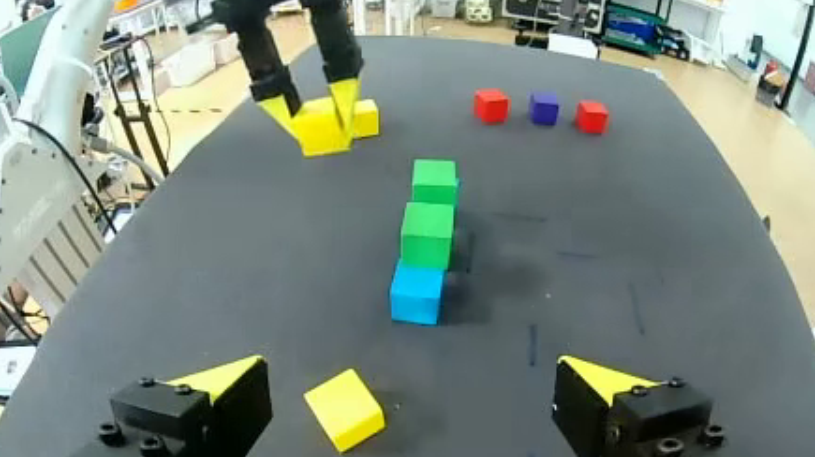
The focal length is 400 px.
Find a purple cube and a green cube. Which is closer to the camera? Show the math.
Purple cube: pixel (546, 107), depth: about 44.3 cm
Green cube: pixel (428, 223), depth: about 23.8 cm
Comparison: 23.8 < 44.3
Closer: green cube
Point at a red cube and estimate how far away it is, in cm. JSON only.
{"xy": [491, 105], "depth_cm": 43.9}
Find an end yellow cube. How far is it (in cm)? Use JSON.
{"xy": [345, 407], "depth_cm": 18.1}
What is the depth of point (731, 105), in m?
2.58
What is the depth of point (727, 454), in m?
0.05
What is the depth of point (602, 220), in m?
0.33
